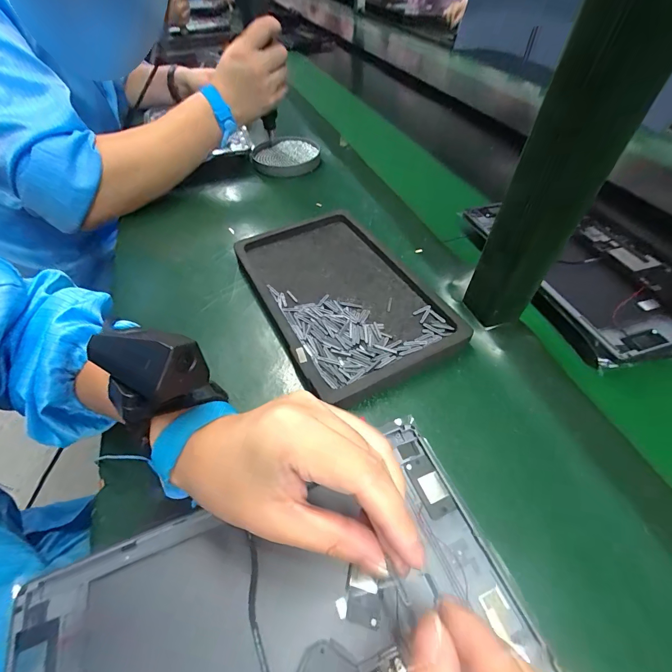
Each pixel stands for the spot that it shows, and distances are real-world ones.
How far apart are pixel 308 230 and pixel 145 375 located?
0.974 ft

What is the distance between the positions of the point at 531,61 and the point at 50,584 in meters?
0.884

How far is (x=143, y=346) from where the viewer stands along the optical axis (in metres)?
0.185

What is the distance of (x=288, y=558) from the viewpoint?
20.4cm

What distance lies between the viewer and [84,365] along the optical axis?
0.240 metres

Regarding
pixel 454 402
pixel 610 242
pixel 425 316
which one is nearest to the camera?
pixel 454 402

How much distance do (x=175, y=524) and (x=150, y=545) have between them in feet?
0.055

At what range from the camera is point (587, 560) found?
218 mm

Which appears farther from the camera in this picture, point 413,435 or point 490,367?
point 490,367

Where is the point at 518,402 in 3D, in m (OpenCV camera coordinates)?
(0.153, 0.056, 0.287)

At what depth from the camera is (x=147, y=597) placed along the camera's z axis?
19.4 cm

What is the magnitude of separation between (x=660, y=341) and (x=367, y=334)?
0.264 m

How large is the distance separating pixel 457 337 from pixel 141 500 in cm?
28.3

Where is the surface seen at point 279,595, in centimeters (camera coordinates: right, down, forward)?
(-3.2, 14.7, 19.4)

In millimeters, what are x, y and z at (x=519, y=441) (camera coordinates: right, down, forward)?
(142, 82, 266)

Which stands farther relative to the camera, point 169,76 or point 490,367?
point 169,76

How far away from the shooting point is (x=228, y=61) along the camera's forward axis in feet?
1.471

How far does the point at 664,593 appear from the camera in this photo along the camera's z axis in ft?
0.665

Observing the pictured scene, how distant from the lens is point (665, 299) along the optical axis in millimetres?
347

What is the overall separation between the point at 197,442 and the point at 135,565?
0.092m

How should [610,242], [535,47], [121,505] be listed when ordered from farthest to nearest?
[535,47], [610,242], [121,505]

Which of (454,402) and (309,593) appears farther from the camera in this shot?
(454,402)

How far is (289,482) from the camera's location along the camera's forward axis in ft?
0.494
